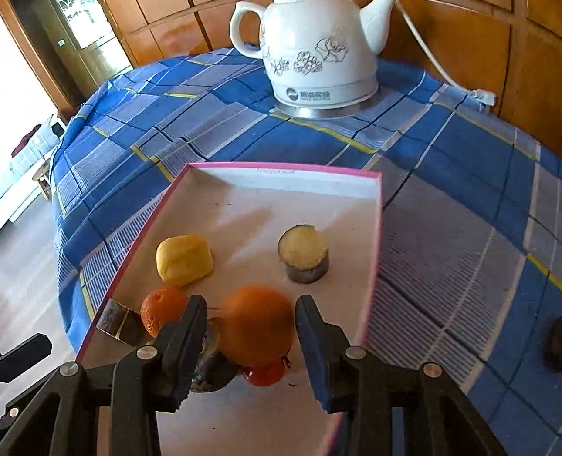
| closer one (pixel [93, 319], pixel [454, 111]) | Pixel [93, 319]. |
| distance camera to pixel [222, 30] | 22 inches. |
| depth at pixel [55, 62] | 86 inches. |
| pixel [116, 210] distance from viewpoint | 11 inches. |
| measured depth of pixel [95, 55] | 105 inches. |
